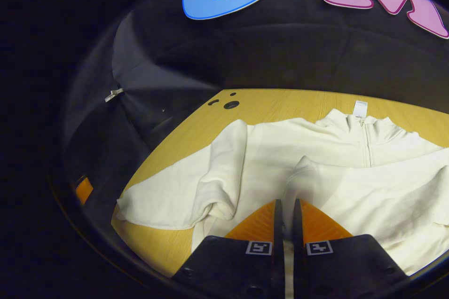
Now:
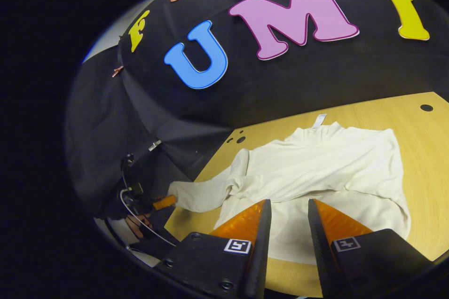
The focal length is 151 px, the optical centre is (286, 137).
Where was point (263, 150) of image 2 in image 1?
[276, 131]
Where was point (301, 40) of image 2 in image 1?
[392, 9]
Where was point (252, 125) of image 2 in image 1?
[253, 89]
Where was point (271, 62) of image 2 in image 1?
[337, 10]
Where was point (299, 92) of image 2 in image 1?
[349, 63]
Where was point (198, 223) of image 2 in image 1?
[154, 247]
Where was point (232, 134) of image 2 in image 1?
[218, 94]
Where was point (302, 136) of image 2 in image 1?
[346, 124]
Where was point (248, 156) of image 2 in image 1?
[247, 134]
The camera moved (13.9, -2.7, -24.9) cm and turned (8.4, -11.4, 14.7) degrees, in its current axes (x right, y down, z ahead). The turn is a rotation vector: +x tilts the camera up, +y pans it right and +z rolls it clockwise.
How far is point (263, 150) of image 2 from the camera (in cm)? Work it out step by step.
In image 1: (276, 131)
Lens distortion: small
Corrected for the turn = (276, 131) rotated by (-8.4, 11.4, -14.7) degrees = (308, 152)
Parallax in x = 308 - 263 = 45 px
Pixels from centre = 308 - 286 = 22 px
Depth = (focal length * move right - pixels from centre * move ahead) / parallax = (151 * 13.9 - 22 * (-24.9)) / 45 = (2098.9 - (-547.8)) / 45 = 2646.7 / 45 = 58.8 cm
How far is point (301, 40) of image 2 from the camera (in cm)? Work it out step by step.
In image 1: (392, 9)
Lens distortion: too large to triangulate
Depth ≈ 41.1 cm
